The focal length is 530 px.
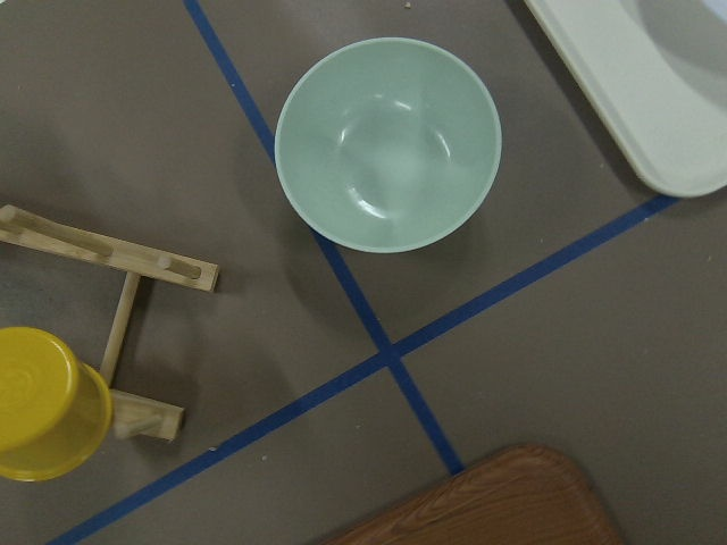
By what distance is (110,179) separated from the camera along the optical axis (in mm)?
390

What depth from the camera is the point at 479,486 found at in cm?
32.2

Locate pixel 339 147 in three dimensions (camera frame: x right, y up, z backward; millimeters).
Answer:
(-17, 87, -357)

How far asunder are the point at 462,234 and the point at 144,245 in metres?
0.23

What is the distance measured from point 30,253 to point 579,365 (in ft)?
1.29

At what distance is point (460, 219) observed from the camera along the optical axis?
300 millimetres

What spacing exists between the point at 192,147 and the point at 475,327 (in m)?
0.24

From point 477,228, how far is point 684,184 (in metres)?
0.13

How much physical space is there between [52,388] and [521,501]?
0.893 feet

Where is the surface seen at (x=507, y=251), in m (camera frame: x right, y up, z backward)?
(0.095, 0.016, -0.350)

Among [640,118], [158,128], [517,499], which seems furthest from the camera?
[158,128]

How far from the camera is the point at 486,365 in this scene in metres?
0.34

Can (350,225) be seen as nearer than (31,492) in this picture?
Yes

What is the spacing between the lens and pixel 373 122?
35.8 centimetres

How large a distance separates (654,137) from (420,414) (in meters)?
0.24

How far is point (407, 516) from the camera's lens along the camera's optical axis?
0.32 m

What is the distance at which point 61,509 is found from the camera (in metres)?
0.36

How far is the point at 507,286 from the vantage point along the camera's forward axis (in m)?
0.35

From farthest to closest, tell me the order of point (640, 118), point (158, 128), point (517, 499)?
point (158, 128), point (640, 118), point (517, 499)

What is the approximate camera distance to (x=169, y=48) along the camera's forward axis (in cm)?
39.9

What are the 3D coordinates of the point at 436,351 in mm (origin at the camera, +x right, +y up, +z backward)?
(48, -50, -347)

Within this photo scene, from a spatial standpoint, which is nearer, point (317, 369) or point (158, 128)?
point (317, 369)

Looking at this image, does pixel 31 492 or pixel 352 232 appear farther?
pixel 31 492
